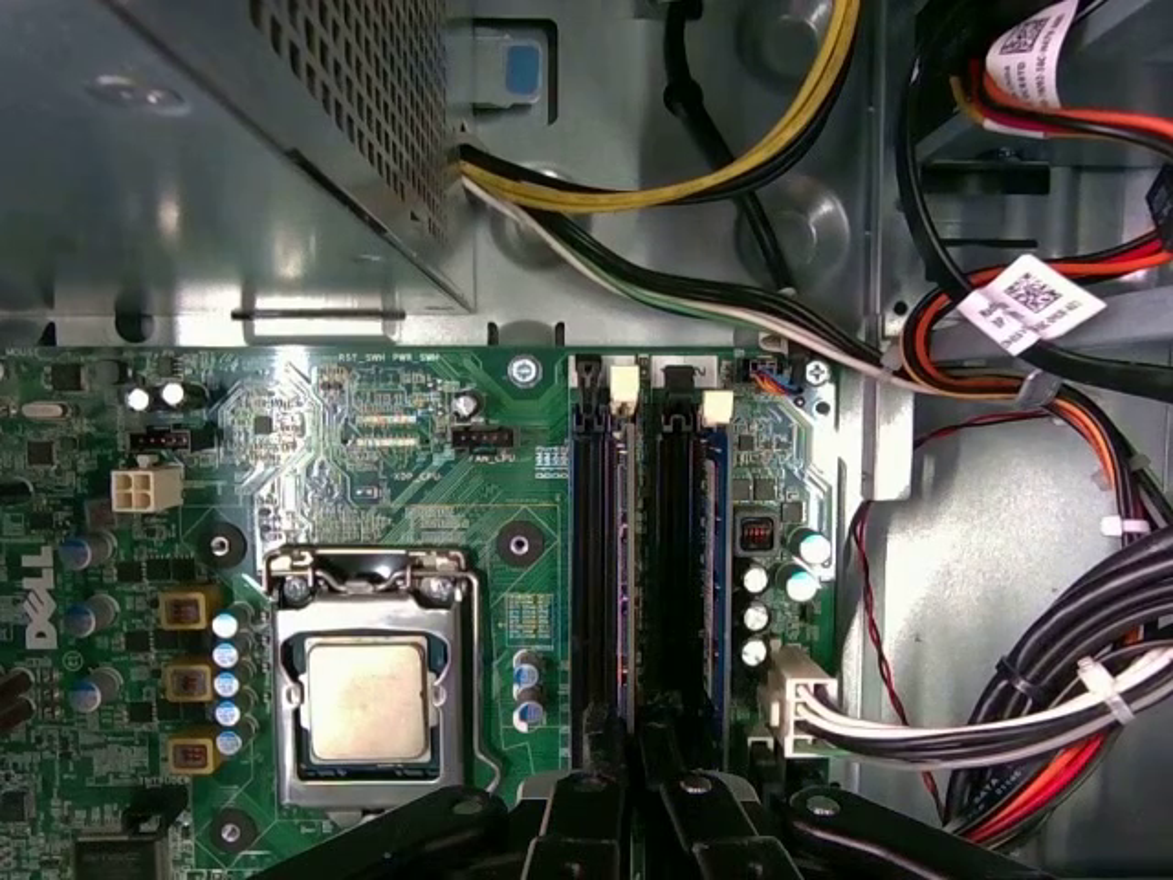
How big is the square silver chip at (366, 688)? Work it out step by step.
Physical span: about 3.2 cm
Edge pixels: (366, 638), (366, 763)
Span in pixels = 763 - 638 = 125 px
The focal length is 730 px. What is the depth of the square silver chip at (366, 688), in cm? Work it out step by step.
Distance = focal length * physical span / span in pixels = 730 * 3.2 / 125 = 18.7 cm
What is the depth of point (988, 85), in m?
0.131
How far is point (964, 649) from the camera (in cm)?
20.3
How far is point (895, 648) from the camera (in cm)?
20.1
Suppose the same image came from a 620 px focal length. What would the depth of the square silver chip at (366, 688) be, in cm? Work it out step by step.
Distance = focal length * physical span / span in pixels = 620 * 3.2 / 125 = 15.9 cm
